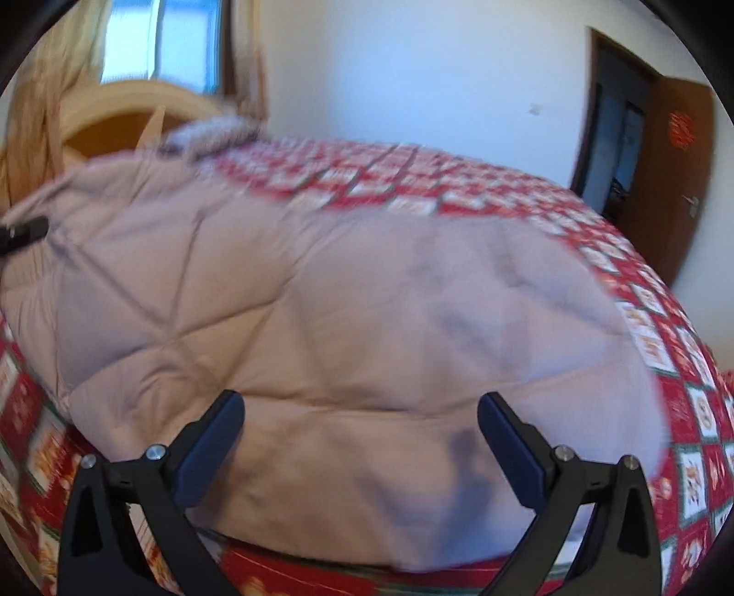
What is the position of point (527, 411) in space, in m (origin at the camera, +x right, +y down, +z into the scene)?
(0.073, 0.043, 0.102)

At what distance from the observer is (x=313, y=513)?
7.4cm

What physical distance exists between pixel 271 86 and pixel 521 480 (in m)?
2.37

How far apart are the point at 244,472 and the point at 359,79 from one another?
92.26 inches

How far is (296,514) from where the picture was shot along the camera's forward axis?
7.3cm

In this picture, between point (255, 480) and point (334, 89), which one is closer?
point (255, 480)

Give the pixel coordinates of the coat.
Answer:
(321,298)

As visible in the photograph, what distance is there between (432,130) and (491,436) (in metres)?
2.24

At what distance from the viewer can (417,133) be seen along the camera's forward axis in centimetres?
178.7

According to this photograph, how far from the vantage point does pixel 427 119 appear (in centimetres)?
169.6

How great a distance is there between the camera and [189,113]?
1.04 metres

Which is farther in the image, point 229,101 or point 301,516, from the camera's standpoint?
point 229,101

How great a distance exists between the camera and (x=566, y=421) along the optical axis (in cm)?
9.5

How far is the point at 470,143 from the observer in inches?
68.15

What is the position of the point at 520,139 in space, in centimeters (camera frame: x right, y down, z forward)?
(123.2, -132.9, 158.7)

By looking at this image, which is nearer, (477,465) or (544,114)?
(477,465)

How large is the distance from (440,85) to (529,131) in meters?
0.75

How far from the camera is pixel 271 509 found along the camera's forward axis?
73 mm
